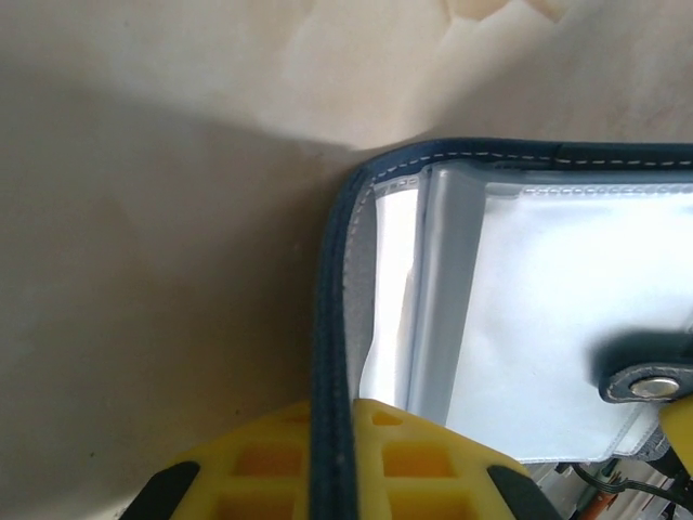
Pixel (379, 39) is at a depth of 6.6 cm.
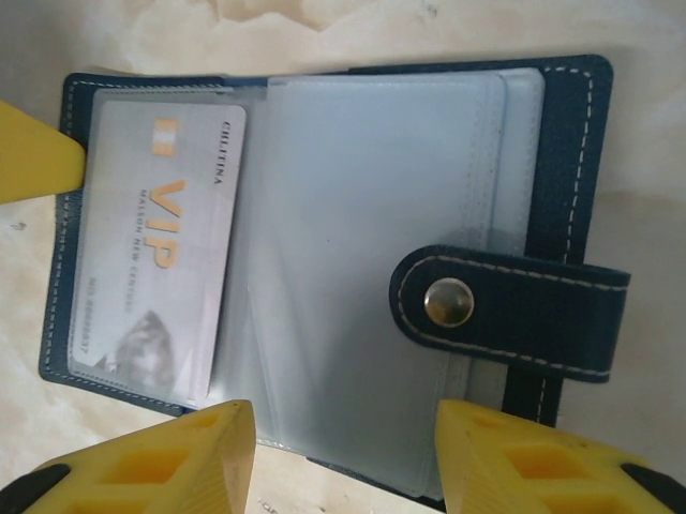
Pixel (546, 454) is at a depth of 7.0 cm.
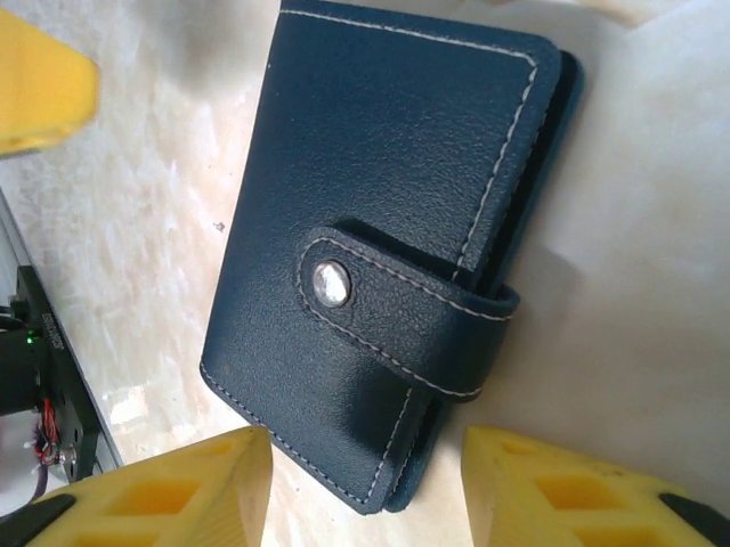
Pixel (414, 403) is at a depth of 9.0 cm.
